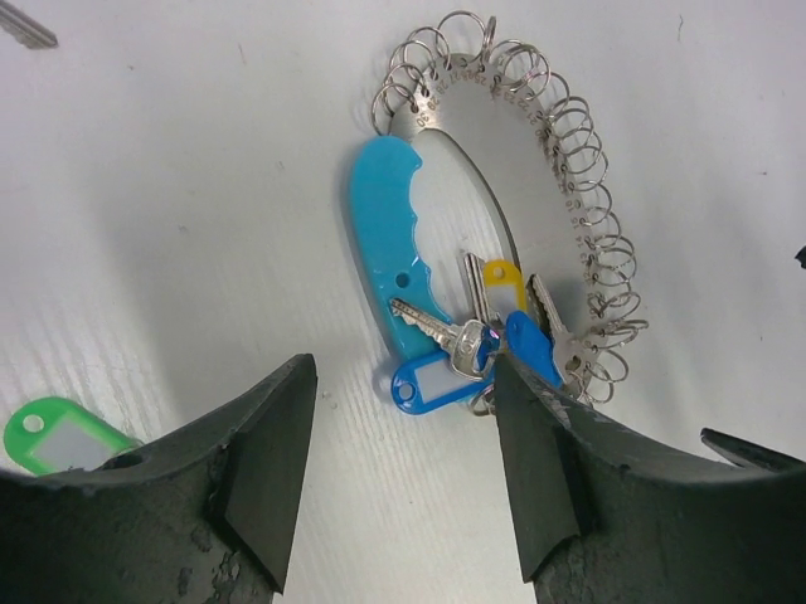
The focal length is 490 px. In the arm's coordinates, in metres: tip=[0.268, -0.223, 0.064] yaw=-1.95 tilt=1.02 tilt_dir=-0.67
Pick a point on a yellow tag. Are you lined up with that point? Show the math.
Yellow tag: pixel (501, 277)
Where the gripper would land if it went straight down: (349, 358)
Gap right in the image: about 0.072 m
Gap up in the image: about 0.035 m
Image right, in the arm's axes = (cos(yaw), sin(yaw)) = (cos(-1.95), sin(-1.95)) = (-0.370, -0.929)
Image up, in the arm's axes = (-sin(yaw), cos(yaw)) = (0.929, -0.370)
Move = gap right * image right + gap up * image up = 0.072 * (-0.370, -0.929) + 0.035 * (0.929, -0.370) = (0.006, -0.080) m
Target = tip + move = (0.268, -0.223) + (0.006, -0.080) = (0.274, -0.303) m
Distance to move = sqrt(0.006^2 + (-0.080)^2) = 0.080 m
Lined up (within 0.02 m)? 0.080 >= 0.02, so no
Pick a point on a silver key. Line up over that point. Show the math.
Silver key: pixel (460, 340)
Where the gripper would land if it went straight down: (349, 358)
Gap right in the image: about 0.046 m
Gap up in the image: about 0.006 m
Image right, in the arm's axes = (cos(yaw), sin(yaw)) = (cos(-1.95), sin(-1.95)) = (-0.370, -0.929)
Image up, in the arm's axes = (-sin(yaw), cos(yaw)) = (0.929, -0.370)
Move = gap right * image right + gap up * image up = 0.046 * (-0.370, -0.929) + 0.006 * (0.929, -0.370) = (-0.011, -0.045) m
Target = tip + move = (0.268, -0.223) + (-0.011, -0.045) = (0.257, -0.268) m
Distance to move = sqrt((-0.011)^2 + (-0.045)^2) = 0.046 m
Lined up before the move (within 0.02 m)? 0.046 >= 0.02, so no
